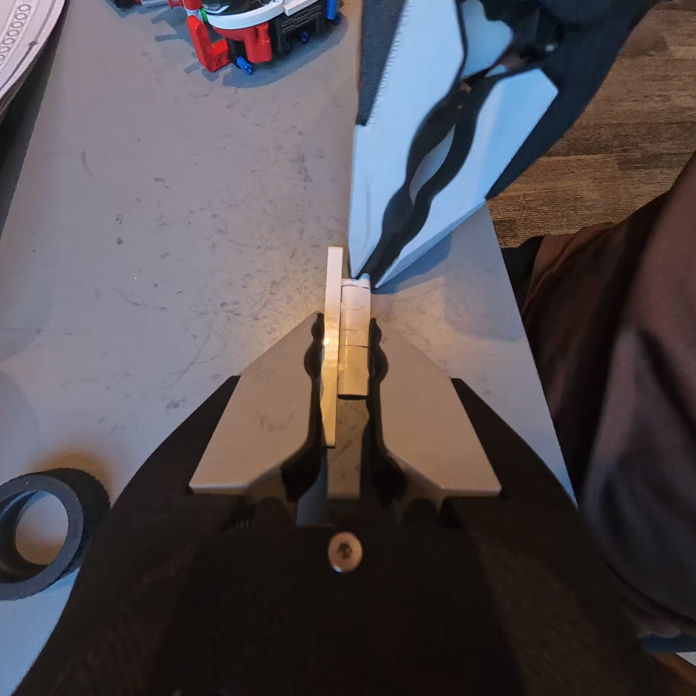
How far away from the viewer does the black tyre at column 34, row 527 sit? Answer: 12.1 centimetres
How far is the thin white plate at column 333, row 293 from me, looking through this camera? Answer: 15.1 centimetres
Measure the grey table at column 169, row 226 to the white lego assembly at column 352, row 339, straight line. Answer: 11.8 centimetres
How far is the white lego assembly at column 352, row 339 from me, looking through this camera? Answer: 14.7 centimetres
Depth-wise, the spot at pixel column 207, row 25 or the spot at pixel column 682, row 346: which comes first? Answer: the spot at pixel column 682, row 346
distance camera the grey table at column 169, row 226 Answer: 16.0 centimetres
Estimate depth: the spot at pixel column 227, row 12. Answer: 15.9 centimetres
